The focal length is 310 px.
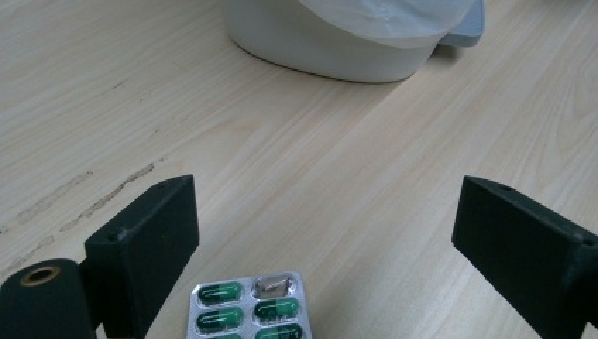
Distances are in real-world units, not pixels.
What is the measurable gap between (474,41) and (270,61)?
0.161 m

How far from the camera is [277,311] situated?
0.474 ft

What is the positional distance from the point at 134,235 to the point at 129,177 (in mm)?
144

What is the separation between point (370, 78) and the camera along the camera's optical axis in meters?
0.233

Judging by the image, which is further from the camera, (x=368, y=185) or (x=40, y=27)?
(x=40, y=27)

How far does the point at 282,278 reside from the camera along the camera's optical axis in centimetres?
16.0

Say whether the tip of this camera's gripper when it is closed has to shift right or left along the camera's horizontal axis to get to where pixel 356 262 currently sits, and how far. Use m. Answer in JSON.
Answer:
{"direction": "right", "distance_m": 0.022}

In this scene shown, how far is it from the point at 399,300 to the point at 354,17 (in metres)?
0.152

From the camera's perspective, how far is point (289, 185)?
193mm

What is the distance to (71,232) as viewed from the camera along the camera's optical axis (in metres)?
0.170

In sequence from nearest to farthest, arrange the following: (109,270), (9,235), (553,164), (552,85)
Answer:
1. (109,270)
2. (9,235)
3. (553,164)
4. (552,85)

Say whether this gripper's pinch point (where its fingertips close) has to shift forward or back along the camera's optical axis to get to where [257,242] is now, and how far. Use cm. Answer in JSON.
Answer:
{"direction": "forward", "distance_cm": 6.0}

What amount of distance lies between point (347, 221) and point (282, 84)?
4.67 inches

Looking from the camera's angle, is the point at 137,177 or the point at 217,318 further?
the point at 137,177

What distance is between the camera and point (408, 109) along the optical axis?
231 millimetres

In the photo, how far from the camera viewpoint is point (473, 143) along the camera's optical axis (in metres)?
0.216

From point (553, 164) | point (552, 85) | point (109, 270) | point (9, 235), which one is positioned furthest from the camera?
point (552, 85)

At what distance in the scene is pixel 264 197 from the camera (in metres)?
0.188

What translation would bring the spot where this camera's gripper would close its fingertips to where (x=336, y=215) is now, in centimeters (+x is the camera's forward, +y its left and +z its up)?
(7.1, -1.3, -2.0)

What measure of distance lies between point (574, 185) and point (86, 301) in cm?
26.4

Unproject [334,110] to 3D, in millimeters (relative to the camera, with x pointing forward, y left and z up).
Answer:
(226, -26, 43)

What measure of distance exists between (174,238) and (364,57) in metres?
0.182

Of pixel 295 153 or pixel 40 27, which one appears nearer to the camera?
pixel 295 153

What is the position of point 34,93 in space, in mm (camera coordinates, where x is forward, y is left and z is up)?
(224, 195, 56)

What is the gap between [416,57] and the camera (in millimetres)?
225

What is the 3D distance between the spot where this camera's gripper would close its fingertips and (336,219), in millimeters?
74

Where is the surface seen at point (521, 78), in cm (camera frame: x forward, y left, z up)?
(25.3, -18.5, 7.6)
